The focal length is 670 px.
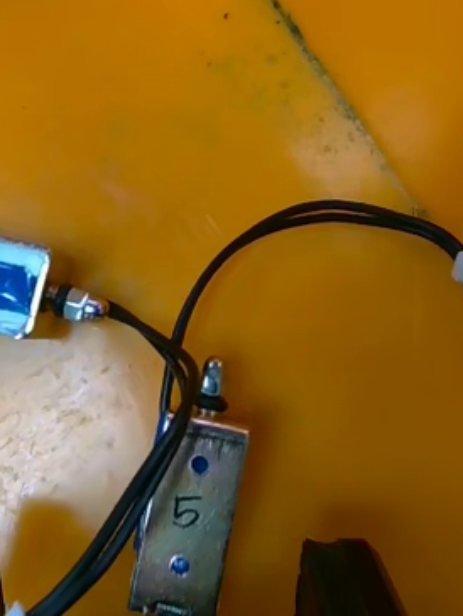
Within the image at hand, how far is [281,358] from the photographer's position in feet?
0.402

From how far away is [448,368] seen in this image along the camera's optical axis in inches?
4.88

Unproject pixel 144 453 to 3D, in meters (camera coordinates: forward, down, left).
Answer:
(0.120, 0.026, 0.016)

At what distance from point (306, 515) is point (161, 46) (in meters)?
0.091

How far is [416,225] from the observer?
0.122m

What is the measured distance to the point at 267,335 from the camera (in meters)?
0.123

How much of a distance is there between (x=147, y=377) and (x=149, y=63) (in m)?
0.060

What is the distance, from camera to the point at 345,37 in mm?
113

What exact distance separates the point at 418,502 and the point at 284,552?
0.025m

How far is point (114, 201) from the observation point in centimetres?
12.3

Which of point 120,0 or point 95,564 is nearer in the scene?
point 95,564

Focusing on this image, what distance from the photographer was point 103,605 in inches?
4.65

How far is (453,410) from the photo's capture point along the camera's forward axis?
12.4 centimetres

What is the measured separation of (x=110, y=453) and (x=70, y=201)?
0.047m

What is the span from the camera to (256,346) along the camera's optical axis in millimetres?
122

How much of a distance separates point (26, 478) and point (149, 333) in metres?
0.035

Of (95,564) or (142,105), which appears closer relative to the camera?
(95,564)

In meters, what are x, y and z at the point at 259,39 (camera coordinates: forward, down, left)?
(0.126, -0.052, -0.005)

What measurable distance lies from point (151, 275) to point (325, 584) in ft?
0.190

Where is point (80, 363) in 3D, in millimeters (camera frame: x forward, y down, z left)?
(120, 10, 28)
